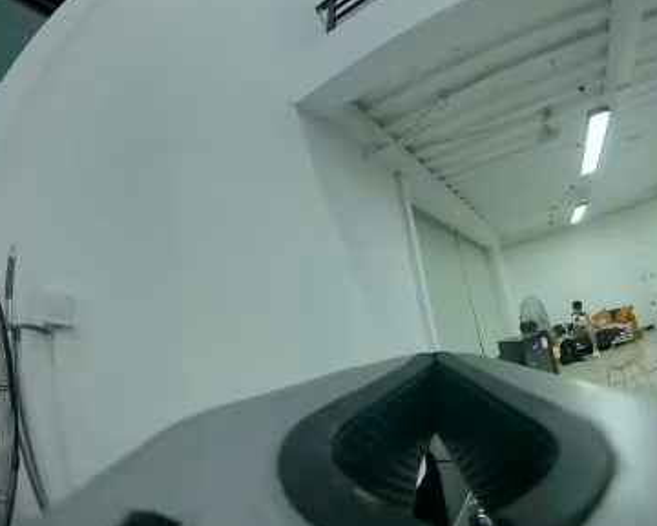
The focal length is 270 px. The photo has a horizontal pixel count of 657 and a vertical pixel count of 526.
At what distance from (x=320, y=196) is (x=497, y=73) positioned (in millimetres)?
1412

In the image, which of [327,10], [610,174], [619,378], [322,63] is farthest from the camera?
[610,174]

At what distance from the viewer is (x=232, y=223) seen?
105.4cm

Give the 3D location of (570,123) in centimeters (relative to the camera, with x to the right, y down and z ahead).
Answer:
(210.6, -125.5, 163.0)

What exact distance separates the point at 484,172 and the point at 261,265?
8.539ft

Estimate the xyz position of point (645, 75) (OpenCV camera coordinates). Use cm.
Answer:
(238.1, -147.1, 90.0)

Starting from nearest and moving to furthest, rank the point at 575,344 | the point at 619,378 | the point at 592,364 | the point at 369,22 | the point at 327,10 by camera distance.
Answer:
the point at 369,22 → the point at 327,10 → the point at 619,378 → the point at 592,364 → the point at 575,344

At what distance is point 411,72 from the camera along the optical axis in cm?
142.3

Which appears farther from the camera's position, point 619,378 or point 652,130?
point 619,378

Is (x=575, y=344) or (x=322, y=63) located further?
(x=575, y=344)

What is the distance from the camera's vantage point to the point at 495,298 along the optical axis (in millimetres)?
4269

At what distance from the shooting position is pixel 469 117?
5.811ft

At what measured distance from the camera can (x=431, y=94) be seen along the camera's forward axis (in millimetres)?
1577

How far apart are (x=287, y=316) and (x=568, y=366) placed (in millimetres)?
4768

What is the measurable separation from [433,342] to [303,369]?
1124 mm

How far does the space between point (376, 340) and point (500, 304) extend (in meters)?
3.98

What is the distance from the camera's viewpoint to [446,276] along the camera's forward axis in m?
2.87

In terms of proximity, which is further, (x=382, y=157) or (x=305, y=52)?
(x=382, y=157)

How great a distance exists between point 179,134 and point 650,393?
4035 millimetres

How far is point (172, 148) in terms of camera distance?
3.015 feet

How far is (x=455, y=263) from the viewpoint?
320.5 cm

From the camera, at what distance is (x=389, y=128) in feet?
6.46

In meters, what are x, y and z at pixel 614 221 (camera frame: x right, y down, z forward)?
(5.138, -0.609, 3.243)
